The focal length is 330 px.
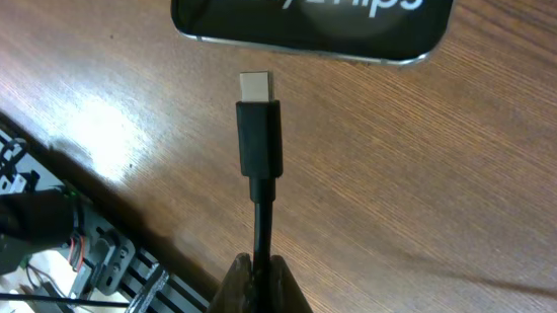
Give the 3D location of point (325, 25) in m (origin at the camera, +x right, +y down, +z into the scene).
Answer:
(0.011, -0.031, 0.079)

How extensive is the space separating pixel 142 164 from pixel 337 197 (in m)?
0.211

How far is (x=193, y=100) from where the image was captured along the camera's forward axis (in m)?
0.337

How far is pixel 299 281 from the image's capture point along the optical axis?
30.8cm

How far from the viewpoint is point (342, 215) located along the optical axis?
0.298 metres

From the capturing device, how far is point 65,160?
0.382 meters

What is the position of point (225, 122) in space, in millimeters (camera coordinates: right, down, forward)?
(-54, -35, 328)

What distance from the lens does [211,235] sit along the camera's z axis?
0.331m

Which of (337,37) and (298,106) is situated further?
(298,106)

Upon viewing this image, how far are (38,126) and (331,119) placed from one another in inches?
14.14

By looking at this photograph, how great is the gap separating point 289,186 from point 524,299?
0.203m

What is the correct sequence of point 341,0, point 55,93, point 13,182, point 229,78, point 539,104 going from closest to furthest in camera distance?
point 341,0 → point 539,104 → point 229,78 → point 13,182 → point 55,93

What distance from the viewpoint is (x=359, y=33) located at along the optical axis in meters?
0.077

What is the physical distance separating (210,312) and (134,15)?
1.253 ft

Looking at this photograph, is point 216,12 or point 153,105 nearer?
point 216,12

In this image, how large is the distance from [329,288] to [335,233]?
1.97 inches

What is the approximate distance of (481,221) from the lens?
26.9cm

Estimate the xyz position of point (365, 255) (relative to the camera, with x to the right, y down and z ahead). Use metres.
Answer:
(0.076, 0.087, 0.293)

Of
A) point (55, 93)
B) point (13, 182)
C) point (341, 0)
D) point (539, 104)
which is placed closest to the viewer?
point (341, 0)

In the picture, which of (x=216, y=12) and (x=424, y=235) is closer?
(x=216, y=12)

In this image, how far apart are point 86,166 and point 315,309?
296 mm

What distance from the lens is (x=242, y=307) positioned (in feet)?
0.207

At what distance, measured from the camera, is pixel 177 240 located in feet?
1.119
